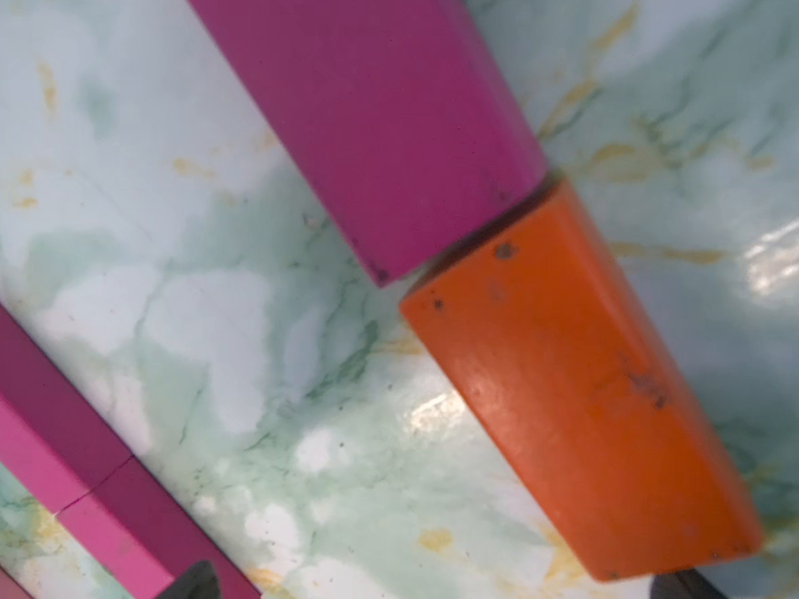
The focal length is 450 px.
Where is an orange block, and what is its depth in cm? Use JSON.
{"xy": [576, 380], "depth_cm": 6.5}
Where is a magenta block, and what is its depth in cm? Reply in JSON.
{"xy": [348, 89], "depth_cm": 5.9}
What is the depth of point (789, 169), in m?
0.060
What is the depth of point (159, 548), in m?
0.131
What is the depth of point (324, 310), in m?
0.093
